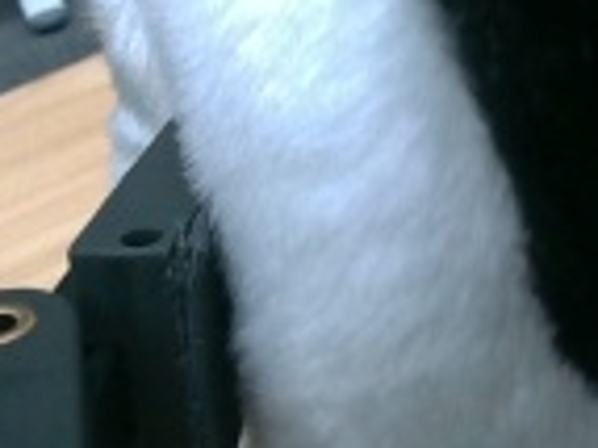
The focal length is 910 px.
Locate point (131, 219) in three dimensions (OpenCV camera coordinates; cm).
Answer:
(-1.5, 0.0, 8.7)

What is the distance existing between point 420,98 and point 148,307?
0.030 meters

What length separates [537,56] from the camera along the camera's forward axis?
6.7 cm

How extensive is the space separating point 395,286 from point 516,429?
1.6cm

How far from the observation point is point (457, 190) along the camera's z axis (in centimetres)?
7.2

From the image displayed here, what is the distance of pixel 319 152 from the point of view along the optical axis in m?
0.076

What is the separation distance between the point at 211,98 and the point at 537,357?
3.6 centimetres

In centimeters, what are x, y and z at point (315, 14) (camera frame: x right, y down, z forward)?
(0.2, -1.7, 7.4)

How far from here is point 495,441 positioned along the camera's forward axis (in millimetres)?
75

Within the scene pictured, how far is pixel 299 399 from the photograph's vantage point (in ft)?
0.268

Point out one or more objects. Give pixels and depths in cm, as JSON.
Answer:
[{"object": "panda", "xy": [554, 219], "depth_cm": 6.9}]

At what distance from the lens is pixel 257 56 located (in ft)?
0.254

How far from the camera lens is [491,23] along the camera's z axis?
68 mm

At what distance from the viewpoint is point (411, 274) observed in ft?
0.244
